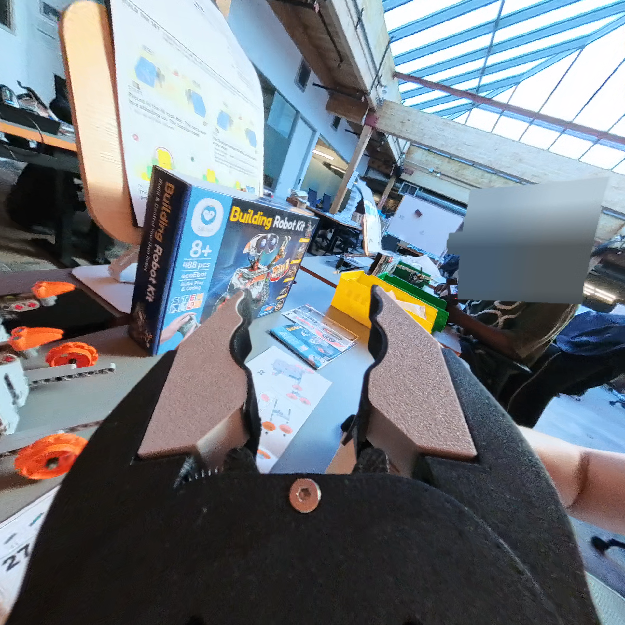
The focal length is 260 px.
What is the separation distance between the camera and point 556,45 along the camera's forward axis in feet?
15.106

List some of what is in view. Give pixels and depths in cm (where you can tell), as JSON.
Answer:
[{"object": "green bin", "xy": [416, 291]}, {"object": "printed board", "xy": [186, 101], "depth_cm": 36.1}, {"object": "yellow bin", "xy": [355, 297], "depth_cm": 74.6}, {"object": "loose instruction sheet", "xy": [287, 389], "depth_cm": 39.3}, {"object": "robot kit box", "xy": [219, 267], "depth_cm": 36.1}]

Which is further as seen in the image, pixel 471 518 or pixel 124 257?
pixel 124 257

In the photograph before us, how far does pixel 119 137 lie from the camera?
0.980 ft

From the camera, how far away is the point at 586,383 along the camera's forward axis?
1.140m

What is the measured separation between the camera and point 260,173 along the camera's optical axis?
0.553 m

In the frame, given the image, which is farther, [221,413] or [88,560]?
[221,413]

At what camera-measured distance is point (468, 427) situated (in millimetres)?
65

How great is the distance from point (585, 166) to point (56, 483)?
7467mm

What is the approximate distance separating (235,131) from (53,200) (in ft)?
6.945

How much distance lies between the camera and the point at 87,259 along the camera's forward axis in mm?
1812

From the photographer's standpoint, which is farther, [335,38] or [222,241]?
[335,38]

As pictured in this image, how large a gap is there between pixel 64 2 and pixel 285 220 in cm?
475.9

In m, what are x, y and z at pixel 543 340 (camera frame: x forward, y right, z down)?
(1.020, 0.899, 0.107)

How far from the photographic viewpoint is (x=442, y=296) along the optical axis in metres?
1.223

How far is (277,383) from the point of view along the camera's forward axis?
39.5 cm

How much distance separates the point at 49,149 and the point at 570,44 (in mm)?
7636

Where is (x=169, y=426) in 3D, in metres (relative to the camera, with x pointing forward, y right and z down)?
(0.067, -0.036, 0.029)
